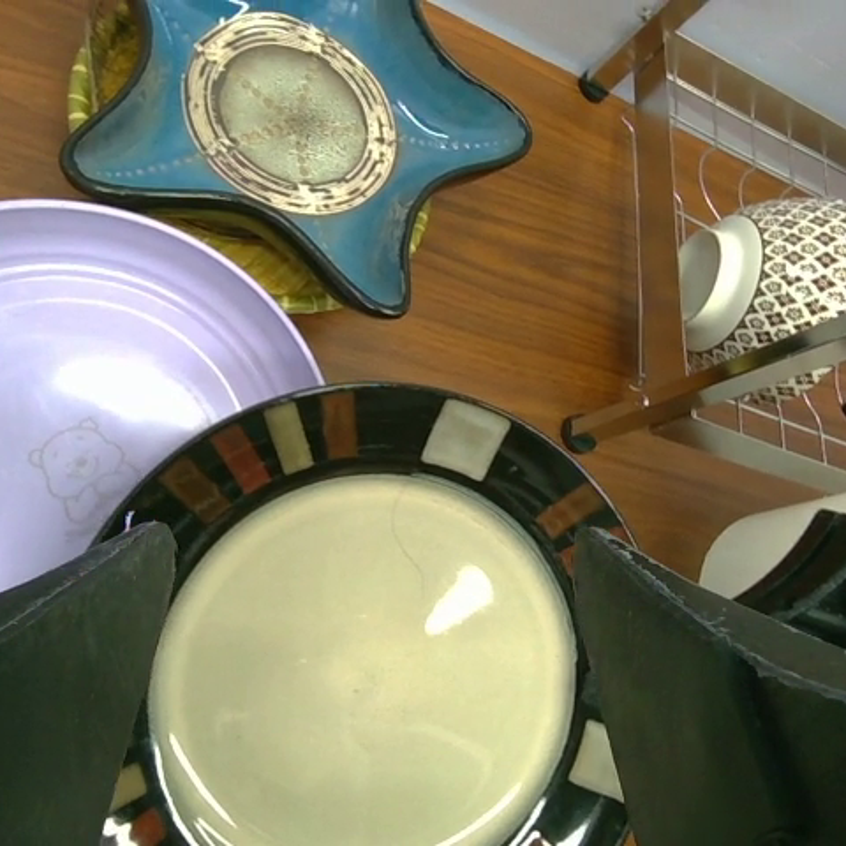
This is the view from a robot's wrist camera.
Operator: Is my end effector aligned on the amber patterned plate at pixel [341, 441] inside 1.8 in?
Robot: no
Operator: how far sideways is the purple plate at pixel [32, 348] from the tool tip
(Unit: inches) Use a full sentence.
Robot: Measured sideways from the fingers, the position of the purple plate at pixel [32, 348] is 5.4 in left.
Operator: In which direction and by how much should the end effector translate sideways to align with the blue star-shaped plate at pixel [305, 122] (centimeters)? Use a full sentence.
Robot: Seen from the wrist camera, the blue star-shaped plate at pixel [305, 122] is offset from the fingertips by 4.0 cm left.
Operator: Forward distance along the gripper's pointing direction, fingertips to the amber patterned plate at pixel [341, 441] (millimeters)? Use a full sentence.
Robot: To be level with the amber patterned plate at pixel [341, 441], the gripper must still advance 79 mm.
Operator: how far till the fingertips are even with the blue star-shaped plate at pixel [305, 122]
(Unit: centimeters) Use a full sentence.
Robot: Along where the gripper points, the separation between its tips and the blue star-shaped plate at pixel [305, 122] is 24.9 cm.
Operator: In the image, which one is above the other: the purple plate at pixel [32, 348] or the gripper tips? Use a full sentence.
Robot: The purple plate at pixel [32, 348] appears above the gripper tips in the image.
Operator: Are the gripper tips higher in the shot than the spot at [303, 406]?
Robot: No.
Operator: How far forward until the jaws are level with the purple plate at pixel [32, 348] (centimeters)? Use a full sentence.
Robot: Depth-wise, along the approach, the purple plate at pixel [32, 348] lies in front of the fingers by 12.0 cm.
